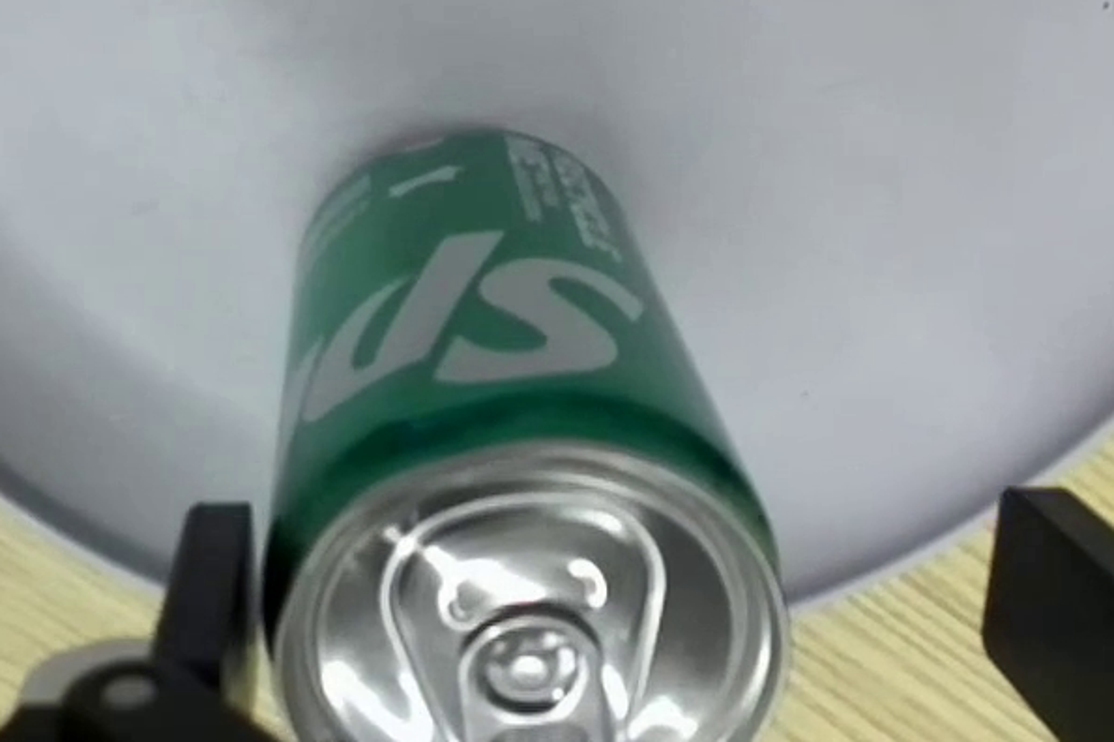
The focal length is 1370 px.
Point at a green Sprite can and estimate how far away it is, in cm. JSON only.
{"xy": [525, 604], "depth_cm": 14.1}
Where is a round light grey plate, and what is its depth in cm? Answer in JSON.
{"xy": [940, 0], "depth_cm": 21.3}
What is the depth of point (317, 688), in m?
0.145
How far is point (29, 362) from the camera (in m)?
0.233
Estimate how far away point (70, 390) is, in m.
0.236
